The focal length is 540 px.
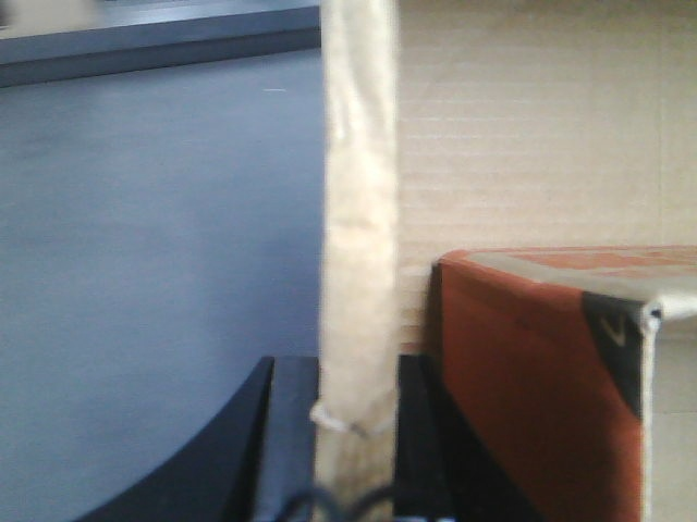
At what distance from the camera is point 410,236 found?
25.1 cm

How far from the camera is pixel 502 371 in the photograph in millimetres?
144

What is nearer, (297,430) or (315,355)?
(297,430)

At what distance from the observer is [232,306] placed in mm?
538

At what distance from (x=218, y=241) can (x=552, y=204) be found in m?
0.392

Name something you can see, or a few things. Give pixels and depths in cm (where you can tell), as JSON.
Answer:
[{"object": "grey shelf", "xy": [143, 250], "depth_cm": 56.6}, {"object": "cardboard box", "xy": [523, 143]}, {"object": "reddish-brown block", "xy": [523, 381], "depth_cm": 13.1}]

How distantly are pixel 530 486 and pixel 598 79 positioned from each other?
0.200m

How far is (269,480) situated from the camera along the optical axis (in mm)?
90

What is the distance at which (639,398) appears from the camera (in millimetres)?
97

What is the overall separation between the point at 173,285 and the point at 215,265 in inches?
1.84

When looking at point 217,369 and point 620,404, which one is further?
point 217,369

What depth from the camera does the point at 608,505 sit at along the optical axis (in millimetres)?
105

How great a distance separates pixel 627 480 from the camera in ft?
0.329

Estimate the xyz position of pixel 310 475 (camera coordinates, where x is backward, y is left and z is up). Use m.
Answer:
(-0.089, 0.004, -0.040)

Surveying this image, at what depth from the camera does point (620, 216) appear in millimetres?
269

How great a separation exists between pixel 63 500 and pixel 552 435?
0.414 m

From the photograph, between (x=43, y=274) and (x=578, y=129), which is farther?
(x=43, y=274)

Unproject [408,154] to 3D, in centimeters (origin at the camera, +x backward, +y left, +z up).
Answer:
(-24.5, -3.3, 3.7)
